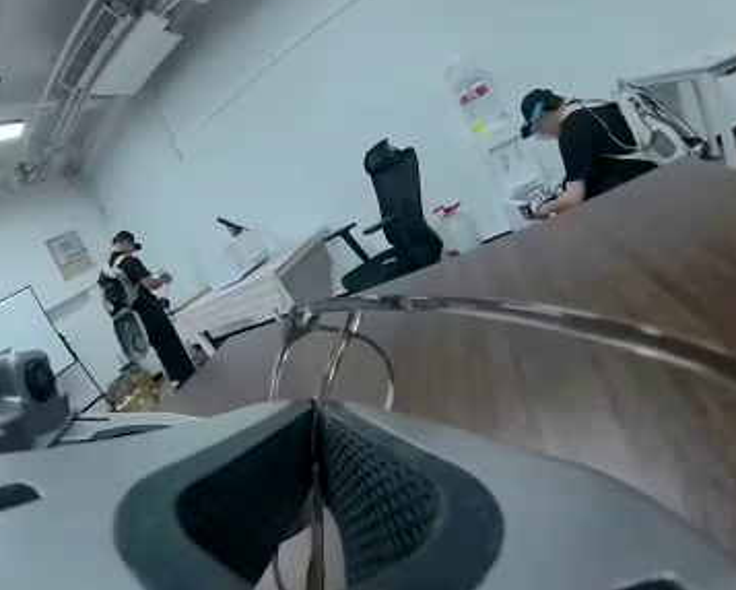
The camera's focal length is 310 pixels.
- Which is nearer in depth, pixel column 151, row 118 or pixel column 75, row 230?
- Pixel column 151, row 118
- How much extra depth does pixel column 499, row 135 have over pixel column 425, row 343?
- 4.4 feet
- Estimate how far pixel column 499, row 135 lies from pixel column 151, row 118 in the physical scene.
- 10.7 feet
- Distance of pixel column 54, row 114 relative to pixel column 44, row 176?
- 3.5 feet
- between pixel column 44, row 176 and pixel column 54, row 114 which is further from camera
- Pixel column 44, row 176
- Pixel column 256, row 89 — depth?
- 7.0 feet
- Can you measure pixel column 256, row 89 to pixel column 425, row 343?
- 8.7 feet
